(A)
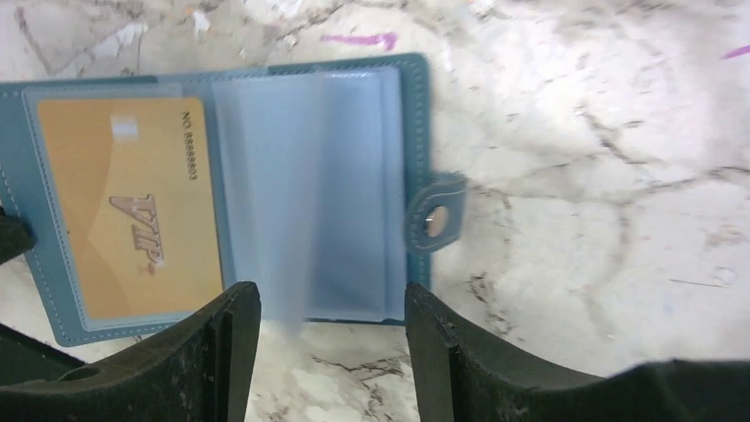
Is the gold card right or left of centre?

Left.

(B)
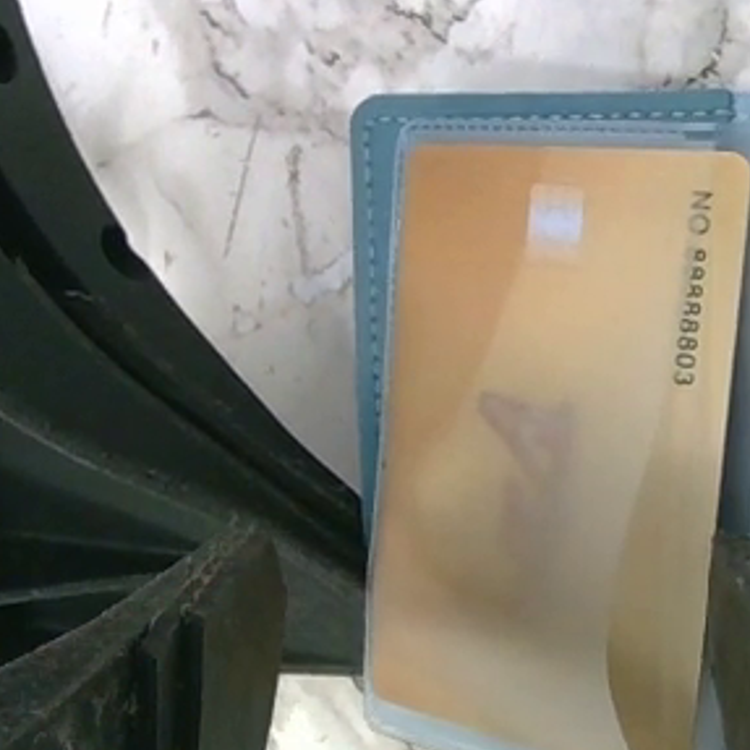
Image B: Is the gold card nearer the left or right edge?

Right.

